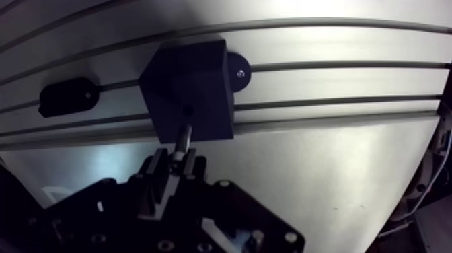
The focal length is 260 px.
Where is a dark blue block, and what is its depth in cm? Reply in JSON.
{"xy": [184, 78], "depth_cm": 20.8}
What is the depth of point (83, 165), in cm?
38.3
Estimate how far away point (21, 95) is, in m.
0.306
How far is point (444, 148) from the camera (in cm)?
29.9
